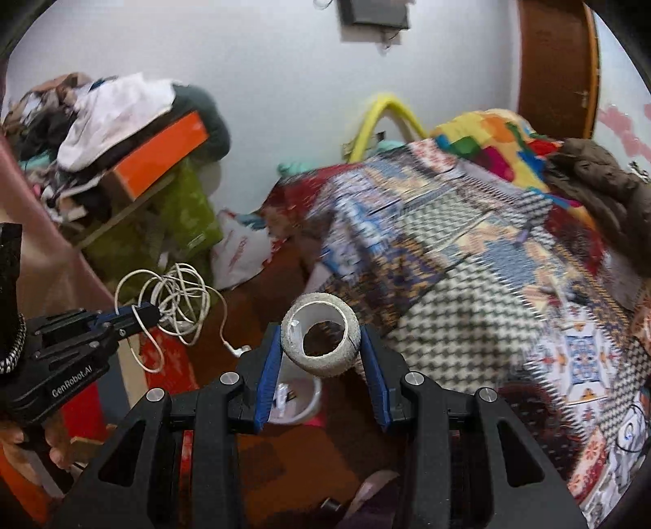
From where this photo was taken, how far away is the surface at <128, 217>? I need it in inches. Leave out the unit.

20.5

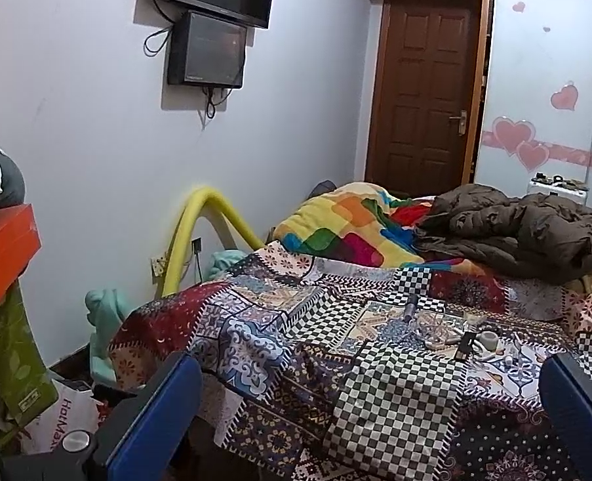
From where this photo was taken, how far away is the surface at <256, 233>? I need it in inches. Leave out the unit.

89.0

